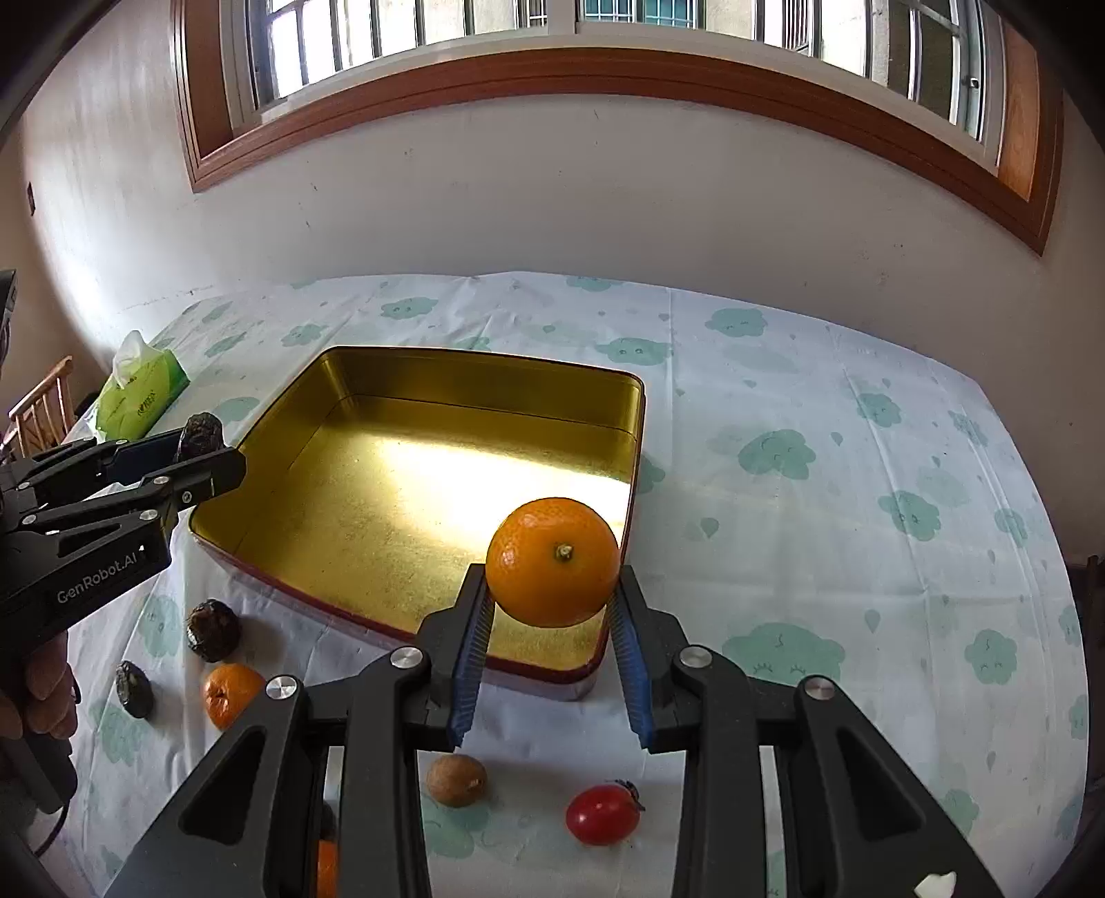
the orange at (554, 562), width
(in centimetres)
It's about 3.3 cm across.
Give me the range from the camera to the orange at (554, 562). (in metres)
The camera is 0.097 m from the orange at (554, 562).
